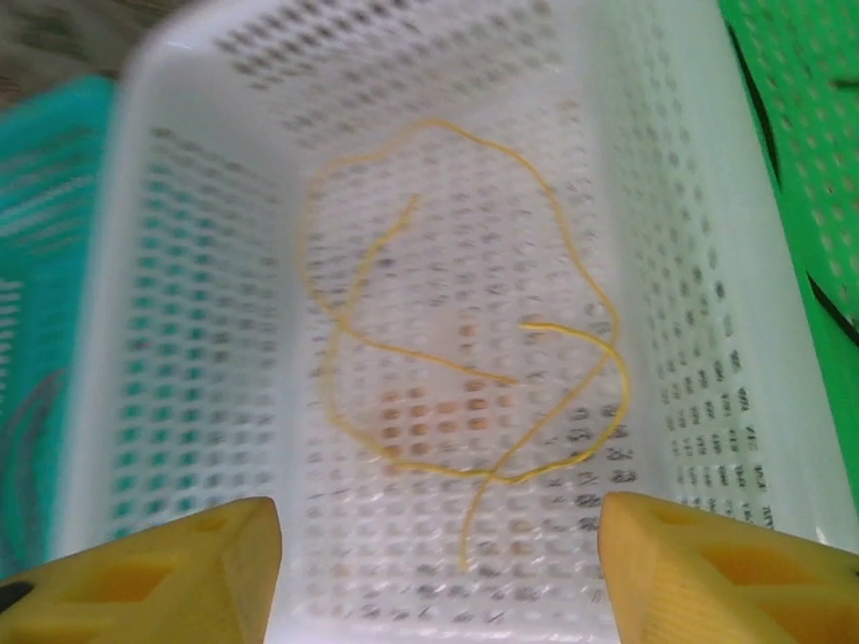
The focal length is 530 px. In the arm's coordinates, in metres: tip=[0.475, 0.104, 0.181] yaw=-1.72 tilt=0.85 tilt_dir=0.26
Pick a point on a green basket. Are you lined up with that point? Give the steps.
Green basket: pixel (805, 200)
Where the gripper would land, going straight down: (582, 503)
Offset right in the picture ≈ 0.108 m
Offset up in the picture ≈ 0.121 m
Picture right, in the arm's axes = (cos(yaw), sin(yaw)) = (cos(-1.72), sin(-1.72)) = (-0.149, -0.989)
Picture up, in the arm's axes = (-sin(yaw), cos(yaw)) = (0.989, -0.149)
Move = offset right × picture right + offset up × picture up = 0.108 × (-0.149, -0.989) + 0.121 × (0.989, -0.149) = (0.104, -0.125) m
Target = tip + move = (0.475, 0.104) + (0.104, -0.125) = (0.579, -0.021) m
Distance to move = √(0.104² + (-0.125)²) = 0.163 m
Lined up (within 0.02 m)? 0.163 ≥ 0.02, so no
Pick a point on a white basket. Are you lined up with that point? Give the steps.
White basket: pixel (160, 337)
Where the gripper would land, going straight down: (582, 503)
Offset right in the picture ≈ -0.177 m
Offset up in the picture ≈ 0.079 m
Picture right, in the arm's axes = (cos(yaw), sin(yaw)) = (cos(-1.72), sin(-1.72)) = (-0.149, -0.989)
Picture up, in the arm's axes = (-sin(yaw), cos(yaw)) = (0.989, -0.149)
Move = offset right × picture right + offset up × picture up = -0.177 × (-0.149, -0.989) + 0.079 × (0.989, -0.149) = (0.105, 0.163) m
Target = tip + move = (0.475, 0.104) + (0.105, 0.163) = (0.580, 0.267) m
Distance to move = √(0.105² + 0.163²) = 0.194 m
Lined up (within 0.02 m)? 0.194 ≥ 0.02, so no
